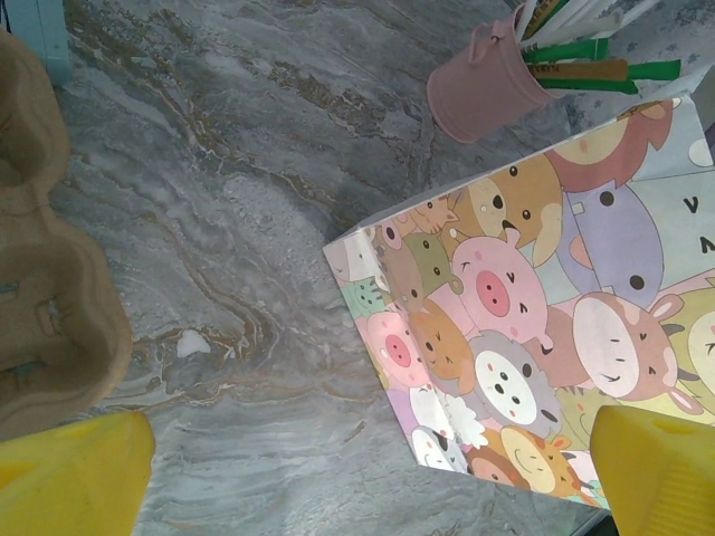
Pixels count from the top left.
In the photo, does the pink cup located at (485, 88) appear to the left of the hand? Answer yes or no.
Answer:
no
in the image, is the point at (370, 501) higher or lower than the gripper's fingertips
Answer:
lower
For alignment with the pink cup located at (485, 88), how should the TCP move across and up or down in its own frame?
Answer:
right by 11.4cm and up by 4.7cm
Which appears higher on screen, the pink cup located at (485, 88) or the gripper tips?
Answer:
the pink cup located at (485, 88)
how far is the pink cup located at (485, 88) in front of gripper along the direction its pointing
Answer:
39.3cm
